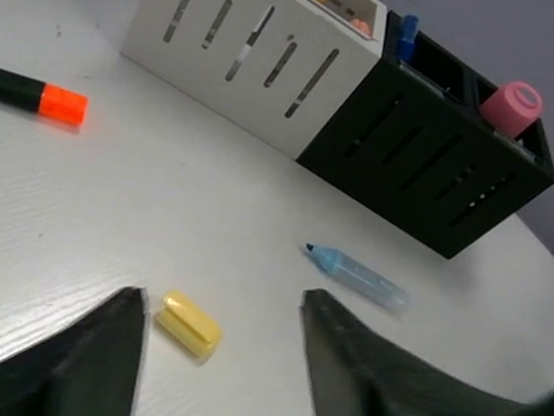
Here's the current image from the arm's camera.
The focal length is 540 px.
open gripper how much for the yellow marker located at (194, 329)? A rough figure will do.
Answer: 2 cm
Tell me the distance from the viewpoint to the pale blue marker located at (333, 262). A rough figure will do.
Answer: 44 cm
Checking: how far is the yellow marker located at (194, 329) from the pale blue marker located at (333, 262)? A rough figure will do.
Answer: 15 cm
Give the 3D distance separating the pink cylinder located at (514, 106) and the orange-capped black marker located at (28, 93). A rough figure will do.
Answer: 40 cm
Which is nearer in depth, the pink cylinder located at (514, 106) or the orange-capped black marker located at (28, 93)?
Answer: The orange-capped black marker
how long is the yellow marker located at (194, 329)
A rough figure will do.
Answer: 4 cm
